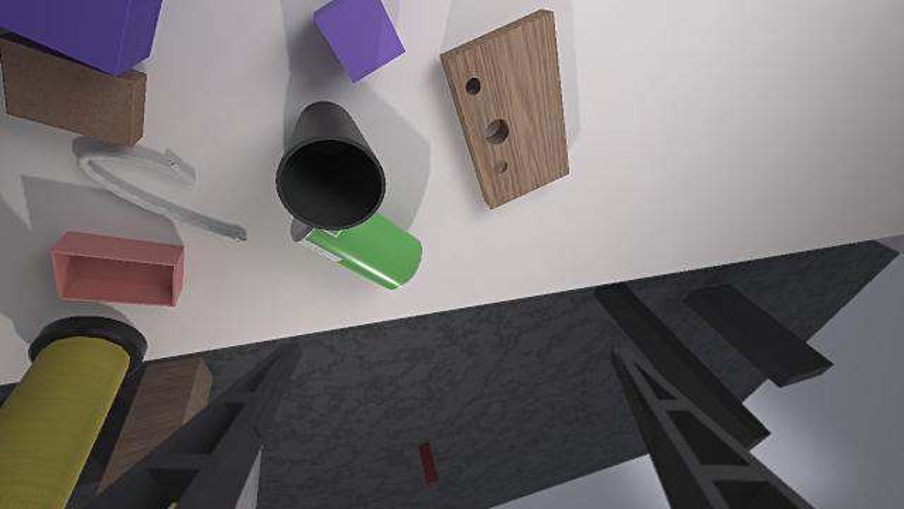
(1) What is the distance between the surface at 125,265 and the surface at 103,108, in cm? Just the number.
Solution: 16.4
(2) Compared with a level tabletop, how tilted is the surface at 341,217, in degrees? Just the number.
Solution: 84
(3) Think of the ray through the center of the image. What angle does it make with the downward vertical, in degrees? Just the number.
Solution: 42
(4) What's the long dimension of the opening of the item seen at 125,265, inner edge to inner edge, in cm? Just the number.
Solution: 8.0
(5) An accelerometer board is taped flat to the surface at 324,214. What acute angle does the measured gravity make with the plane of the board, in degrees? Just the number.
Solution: 6
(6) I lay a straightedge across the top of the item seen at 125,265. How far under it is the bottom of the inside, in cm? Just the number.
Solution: 2.7
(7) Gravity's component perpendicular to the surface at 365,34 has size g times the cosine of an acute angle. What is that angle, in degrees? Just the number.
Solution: 0
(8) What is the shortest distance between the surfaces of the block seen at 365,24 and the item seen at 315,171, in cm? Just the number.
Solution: 2.6
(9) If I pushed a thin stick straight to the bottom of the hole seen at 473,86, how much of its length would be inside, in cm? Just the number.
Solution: 1.6
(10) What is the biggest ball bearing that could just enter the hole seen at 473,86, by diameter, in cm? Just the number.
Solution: 1.5
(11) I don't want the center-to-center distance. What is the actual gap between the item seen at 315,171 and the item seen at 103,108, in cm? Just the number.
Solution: 10.3
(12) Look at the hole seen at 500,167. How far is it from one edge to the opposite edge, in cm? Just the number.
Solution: 1.6
